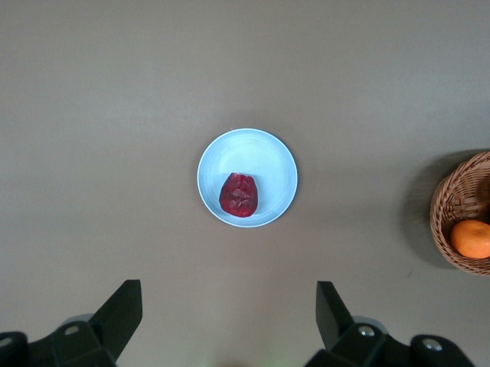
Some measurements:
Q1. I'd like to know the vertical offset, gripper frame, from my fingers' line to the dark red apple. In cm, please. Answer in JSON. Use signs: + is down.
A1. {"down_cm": -0.6}

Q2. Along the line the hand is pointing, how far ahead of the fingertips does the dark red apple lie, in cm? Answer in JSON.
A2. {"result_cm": 39.2}

